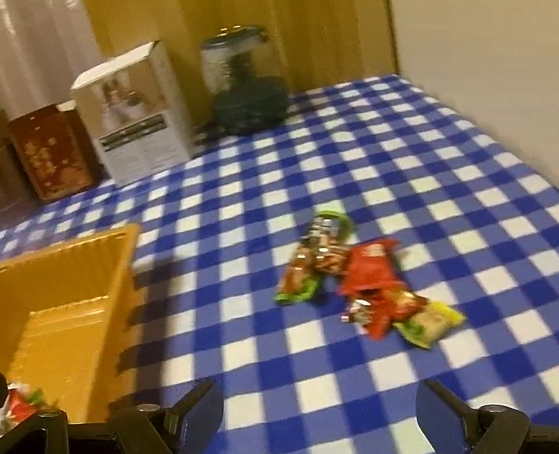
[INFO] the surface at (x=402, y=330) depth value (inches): 12.5
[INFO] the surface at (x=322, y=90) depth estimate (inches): 31.9
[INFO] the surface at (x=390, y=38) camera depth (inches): 30.7
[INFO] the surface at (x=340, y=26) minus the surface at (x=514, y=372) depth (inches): 19.2
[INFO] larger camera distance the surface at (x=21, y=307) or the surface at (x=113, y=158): surface at (x=113, y=158)
